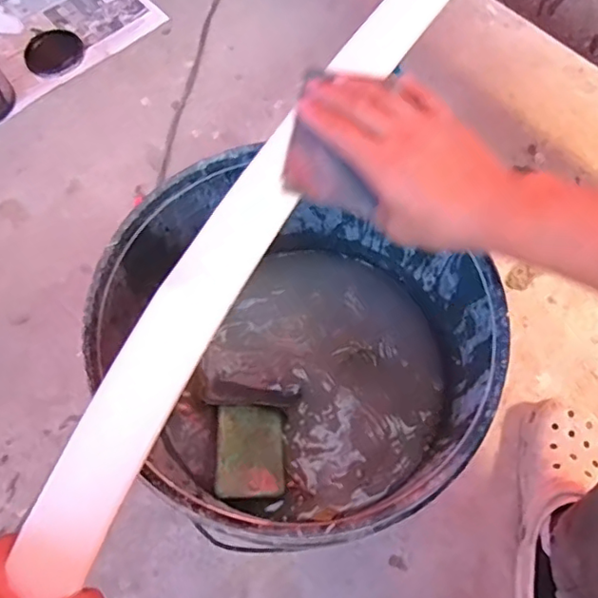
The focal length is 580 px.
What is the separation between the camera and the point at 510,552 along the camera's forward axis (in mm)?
642

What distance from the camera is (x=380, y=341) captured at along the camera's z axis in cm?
58.5

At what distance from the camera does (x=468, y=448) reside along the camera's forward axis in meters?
0.38

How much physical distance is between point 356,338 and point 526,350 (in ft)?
0.89

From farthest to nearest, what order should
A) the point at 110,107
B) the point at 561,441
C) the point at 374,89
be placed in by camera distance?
the point at 110,107, the point at 561,441, the point at 374,89

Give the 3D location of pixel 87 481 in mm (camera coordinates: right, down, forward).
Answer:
(-122, 106, 338)

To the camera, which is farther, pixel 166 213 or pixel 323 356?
pixel 323 356

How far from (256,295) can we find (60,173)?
434mm

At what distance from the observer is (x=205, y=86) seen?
0.91 m

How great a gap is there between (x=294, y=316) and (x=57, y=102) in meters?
0.59

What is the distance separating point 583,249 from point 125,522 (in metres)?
0.56

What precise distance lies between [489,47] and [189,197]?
66.8 centimetres

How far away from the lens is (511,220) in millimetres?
353

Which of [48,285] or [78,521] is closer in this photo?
[78,521]

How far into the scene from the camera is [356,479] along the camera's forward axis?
52.1 cm

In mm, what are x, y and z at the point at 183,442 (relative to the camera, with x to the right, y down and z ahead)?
(-105, 131, 532)

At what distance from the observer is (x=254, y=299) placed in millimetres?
603

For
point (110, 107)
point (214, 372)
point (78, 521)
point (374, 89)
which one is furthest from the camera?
point (110, 107)

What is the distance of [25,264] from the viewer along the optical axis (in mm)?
801

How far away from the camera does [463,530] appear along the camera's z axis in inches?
25.85

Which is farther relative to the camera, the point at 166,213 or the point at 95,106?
the point at 95,106

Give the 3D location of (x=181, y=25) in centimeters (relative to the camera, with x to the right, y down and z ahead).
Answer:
(-19.7, -45.9, 97.7)

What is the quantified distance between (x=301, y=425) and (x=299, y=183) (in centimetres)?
24.2
